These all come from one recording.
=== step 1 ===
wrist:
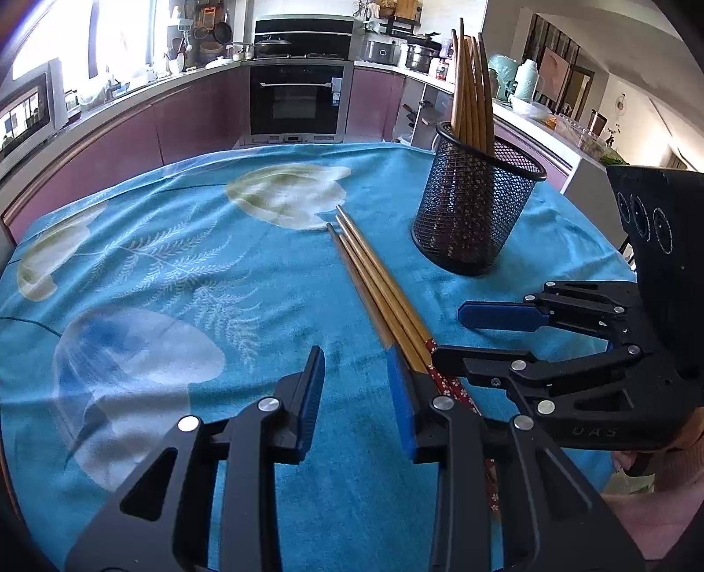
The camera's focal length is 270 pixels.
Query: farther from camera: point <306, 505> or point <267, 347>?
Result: Point <267, 347>
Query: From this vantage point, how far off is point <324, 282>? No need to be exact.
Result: 181 millimeters
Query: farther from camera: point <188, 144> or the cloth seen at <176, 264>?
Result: Point <188, 144>
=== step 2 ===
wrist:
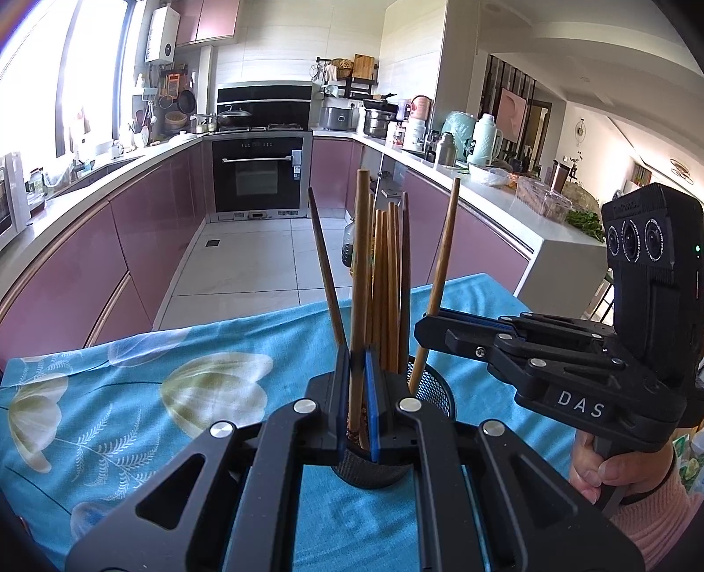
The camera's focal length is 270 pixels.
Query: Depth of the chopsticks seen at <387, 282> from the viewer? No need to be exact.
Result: 187 millimeters
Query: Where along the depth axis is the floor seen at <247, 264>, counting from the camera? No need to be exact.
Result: 1696 millimeters
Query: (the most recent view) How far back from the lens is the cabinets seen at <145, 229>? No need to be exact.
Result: 973 millimeters
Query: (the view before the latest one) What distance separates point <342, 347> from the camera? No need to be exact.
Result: 151 millimeters
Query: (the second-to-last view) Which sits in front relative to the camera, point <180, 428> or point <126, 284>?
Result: Point <180, 428>
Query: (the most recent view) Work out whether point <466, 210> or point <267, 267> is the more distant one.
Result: Point <267, 267>
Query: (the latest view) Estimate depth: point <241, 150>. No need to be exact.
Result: 1839 millimeters
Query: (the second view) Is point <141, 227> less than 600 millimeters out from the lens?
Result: No
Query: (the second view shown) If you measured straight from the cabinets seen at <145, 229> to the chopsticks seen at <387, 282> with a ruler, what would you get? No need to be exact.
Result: 1297 millimeters
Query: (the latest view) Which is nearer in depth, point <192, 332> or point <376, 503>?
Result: Point <376, 503>
